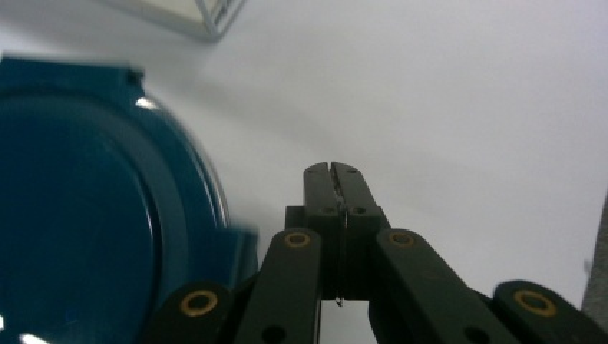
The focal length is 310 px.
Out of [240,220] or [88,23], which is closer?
[240,220]

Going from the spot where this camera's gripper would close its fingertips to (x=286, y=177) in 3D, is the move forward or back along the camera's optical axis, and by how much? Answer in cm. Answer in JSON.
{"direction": "forward", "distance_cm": 5.9}

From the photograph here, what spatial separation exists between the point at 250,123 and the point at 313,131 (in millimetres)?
37

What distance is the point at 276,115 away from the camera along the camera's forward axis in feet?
0.593

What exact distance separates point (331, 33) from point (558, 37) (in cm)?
13.6

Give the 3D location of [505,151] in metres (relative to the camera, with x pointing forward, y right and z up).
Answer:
(0.169, 0.110, 0.011)

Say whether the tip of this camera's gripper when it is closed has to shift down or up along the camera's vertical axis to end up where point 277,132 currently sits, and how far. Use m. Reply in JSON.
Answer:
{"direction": "up", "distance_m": 0.029}

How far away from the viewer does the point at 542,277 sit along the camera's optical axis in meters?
0.153

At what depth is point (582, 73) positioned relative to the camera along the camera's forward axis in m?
0.180

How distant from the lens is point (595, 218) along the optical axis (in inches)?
6.25

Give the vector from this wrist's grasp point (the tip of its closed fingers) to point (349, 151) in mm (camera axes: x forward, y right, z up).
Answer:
(61, 16, 18)

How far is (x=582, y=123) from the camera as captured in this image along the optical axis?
17.2cm

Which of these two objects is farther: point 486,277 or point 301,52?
point 301,52

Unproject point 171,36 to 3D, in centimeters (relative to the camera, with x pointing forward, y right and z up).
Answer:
(19.8, -8.5, 8.7)

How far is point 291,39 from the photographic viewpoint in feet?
0.632

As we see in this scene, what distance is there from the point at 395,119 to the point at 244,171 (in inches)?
3.53

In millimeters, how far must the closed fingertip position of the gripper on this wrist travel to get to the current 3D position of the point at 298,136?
70

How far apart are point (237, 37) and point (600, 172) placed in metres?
0.218

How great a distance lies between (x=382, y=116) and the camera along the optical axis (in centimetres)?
17.7

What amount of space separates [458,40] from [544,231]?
0.386 ft

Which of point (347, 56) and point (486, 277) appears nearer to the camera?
point (486, 277)

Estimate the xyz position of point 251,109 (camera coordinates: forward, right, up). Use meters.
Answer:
(0.182, -0.030, 0.036)

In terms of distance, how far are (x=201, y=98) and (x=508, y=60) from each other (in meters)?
0.184

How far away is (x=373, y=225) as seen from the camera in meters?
0.080

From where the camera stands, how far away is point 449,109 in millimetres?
177
